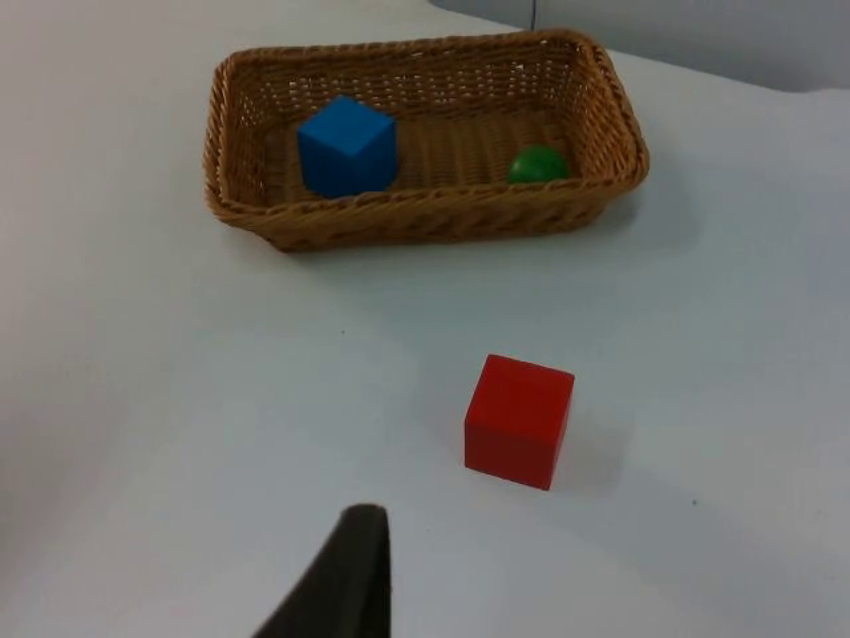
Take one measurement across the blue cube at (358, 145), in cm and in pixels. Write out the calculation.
True size ≈ 6.7 cm
Edges: (299, 149), (395, 144)
Size in the image = √((395 − 299)² + (149 − 144)²) = 96 px
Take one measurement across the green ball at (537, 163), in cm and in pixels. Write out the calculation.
True size ≈ 3.7 cm
Edges: (512, 165), (565, 161)
Size in the image = √((565 − 512)² + (165 − 161)²) = 53 px
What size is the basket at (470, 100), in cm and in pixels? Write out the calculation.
True size ≈ 29.5 cm
Edges: (205, 154), (638, 127)
Size in the image = √((638 − 205)² + (154 − 127)²) = 434 px
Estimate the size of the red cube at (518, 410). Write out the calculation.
True size ≈ 6.4 cm
Edges: (501, 476), (531, 365)
Size in the image = √((531 − 501)² + (476 − 365)²) = 115 px
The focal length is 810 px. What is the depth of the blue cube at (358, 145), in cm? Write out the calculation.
Distance = focal length × true size / size in the image = 810 × 6.7 / 96 = 56.5 cm
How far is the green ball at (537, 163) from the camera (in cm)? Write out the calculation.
Distance = focal length × true size / size in the image = 810 × 3.7 / 53 = 56.5 cm
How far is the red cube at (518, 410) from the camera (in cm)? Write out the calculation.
Distance = focal length × true size / size in the image = 810 × 6.4 / 115 = 45.1 cm
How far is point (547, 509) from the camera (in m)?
0.44
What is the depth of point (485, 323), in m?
0.53
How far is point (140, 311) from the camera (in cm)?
54.3
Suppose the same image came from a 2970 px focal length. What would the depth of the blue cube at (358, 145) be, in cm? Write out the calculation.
Distance = focal length × true size / size in the image = 2970 × 6.7 / 96 = 207.3 cm
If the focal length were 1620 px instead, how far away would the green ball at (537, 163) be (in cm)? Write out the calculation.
Distance = focal length × true size / size in the image = 1620 × 3.7 / 53 = 113.1 cm
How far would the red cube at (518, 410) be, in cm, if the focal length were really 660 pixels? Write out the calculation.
Distance = focal length × true size / size in the image = 660 × 6.4 / 115 = 36.7 cm
